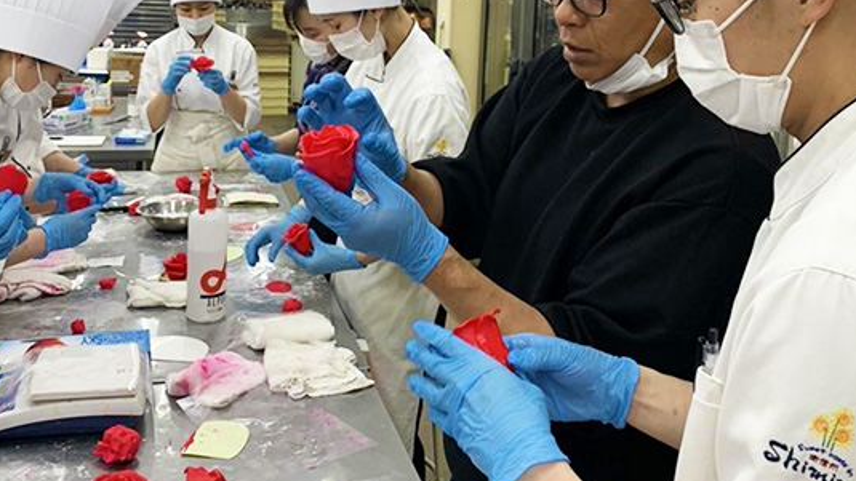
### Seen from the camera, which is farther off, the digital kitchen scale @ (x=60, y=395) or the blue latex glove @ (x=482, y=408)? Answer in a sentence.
Of the digital kitchen scale @ (x=60, y=395) and the blue latex glove @ (x=482, y=408), the more remote from the camera is the digital kitchen scale.

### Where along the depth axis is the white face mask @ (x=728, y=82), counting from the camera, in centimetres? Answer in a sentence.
The distance between the lens and the white face mask @ (x=728, y=82) is 104.7 centimetres.

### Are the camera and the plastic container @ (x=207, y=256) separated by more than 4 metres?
no

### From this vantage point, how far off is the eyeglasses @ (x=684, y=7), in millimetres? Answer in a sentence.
Along the camera's viewing axis, the eyeglasses @ (x=684, y=7) is 1059 millimetres out.

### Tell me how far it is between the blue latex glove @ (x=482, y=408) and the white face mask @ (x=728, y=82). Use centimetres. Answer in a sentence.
The Euclidean distance from the blue latex glove @ (x=482, y=408) to the white face mask @ (x=728, y=82) measures 32.8 centimetres.

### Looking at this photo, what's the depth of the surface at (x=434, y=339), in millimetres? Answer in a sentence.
Along the camera's viewing axis, the surface at (x=434, y=339) is 1163 millimetres out.

